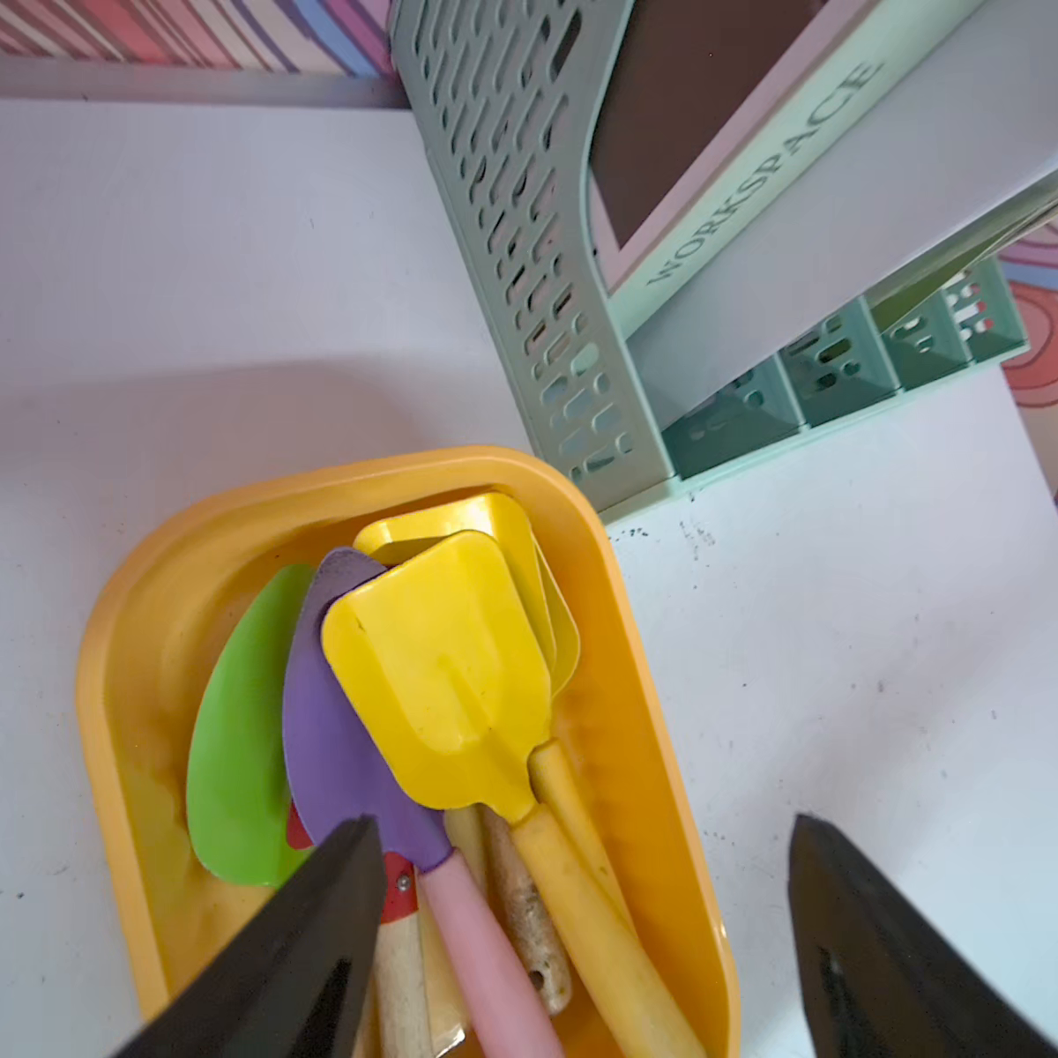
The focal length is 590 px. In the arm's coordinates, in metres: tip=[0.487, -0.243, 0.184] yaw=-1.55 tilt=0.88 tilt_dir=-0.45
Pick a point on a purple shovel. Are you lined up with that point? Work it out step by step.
Purple shovel: pixel (336, 733)
Where the gripper would land if it went straight down: (404, 777)
Gap right in the picture ~ -0.024 m
Gap up in the picture ~ 0.013 m
Picture right, in the arm's axes = (cos(yaw), sin(yaw)) = (cos(-1.55), sin(-1.55)) = (0.021, -1.000)
Picture up, in the arm's axes = (-sin(yaw), cos(yaw)) = (1.000, 0.021)
Move = gap right * picture right + gap up * picture up = -0.024 * (0.021, -1.000) + 0.013 * (1.000, 0.021) = (0.012, 0.024) m
Goal = tip + move = (0.487, -0.243) + (0.012, 0.024) = (0.499, -0.219) m
Distance to move = sqrt(0.012**2 + 0.024**2) = 0.027 m
Lined up (within 0.02 m)? 0.027 >= 0.02, so no
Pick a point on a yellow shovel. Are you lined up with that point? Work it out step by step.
Yellow shovel: pixel (443, 670)
Where the gripper would land if it went straight down: (404, 777)
Gap right in the picture ~ 0.013 m
Gap up in the picture ~ 0.034 m
Picture right, in the arm's axes = (cos(yaw), sin(yaw)) = (cos(-1.55), sin(-1.55)) = (0.021, -1.000)
Picture up, in the arm's axes = (-sin(yaw), cos(yaw)) = (1.000, 0.021)
Move = gap right * picture right + gap up * picture up = 0.013 * (0.021, -1.000) + 0.034 * (1.000, 0.021) = (0.034, -0.012) m
Goal = tip + move = (0.487, -0.243) + (0.034, -0.012) = (0.521, -0.255) m
Distance to move = sqrt(0.034**2 + (-0.012)**2) = 0.036 m
Lined up (within 0.02 m)? 0.036 >= 0.02, so no
